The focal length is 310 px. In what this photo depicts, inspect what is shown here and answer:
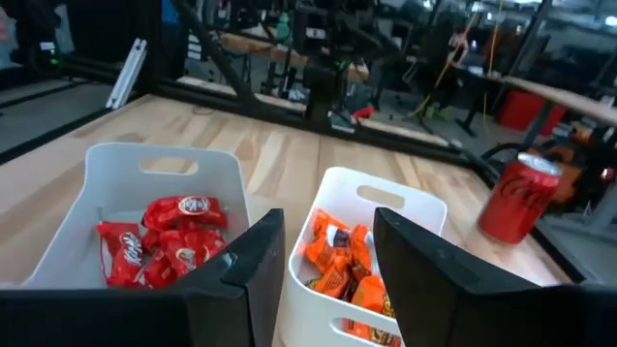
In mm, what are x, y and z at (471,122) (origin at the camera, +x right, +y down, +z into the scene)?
(2177, -681, 4222)

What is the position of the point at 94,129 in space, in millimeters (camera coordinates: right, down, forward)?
(-327, -67, 478)

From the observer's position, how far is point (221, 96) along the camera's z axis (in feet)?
2.27

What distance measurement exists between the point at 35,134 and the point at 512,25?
531.7 centimetres

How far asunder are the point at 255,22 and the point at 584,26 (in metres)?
4.90

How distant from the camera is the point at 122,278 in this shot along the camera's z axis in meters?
0.24

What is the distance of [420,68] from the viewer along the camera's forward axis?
391.5 centimetres

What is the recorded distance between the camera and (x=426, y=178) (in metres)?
0.60

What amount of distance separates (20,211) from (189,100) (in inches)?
16.08

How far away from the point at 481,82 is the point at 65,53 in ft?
14.77

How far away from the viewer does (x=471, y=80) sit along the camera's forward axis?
405.1 centimetres

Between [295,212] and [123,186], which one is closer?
[123,186]

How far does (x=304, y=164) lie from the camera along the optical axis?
538 millimetres

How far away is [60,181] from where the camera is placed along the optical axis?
1.170ft

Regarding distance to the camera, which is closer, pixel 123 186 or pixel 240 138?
pixel 123 186

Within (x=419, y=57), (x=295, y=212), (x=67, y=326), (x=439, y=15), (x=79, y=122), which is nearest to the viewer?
(x=67, y=326)

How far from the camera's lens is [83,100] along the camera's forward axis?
0.58 metres

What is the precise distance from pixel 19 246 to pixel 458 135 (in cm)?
386.3

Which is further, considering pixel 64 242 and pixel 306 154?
pixel 306 154

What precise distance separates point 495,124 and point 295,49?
15.884 ft

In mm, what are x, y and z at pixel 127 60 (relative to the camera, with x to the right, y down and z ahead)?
(-350, -218, 603)

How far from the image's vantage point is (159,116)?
572mm

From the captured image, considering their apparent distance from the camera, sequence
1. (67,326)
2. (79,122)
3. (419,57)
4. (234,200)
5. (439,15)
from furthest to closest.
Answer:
(439,15) → (419,57) → (79,122) → (234,200) → (67,326)
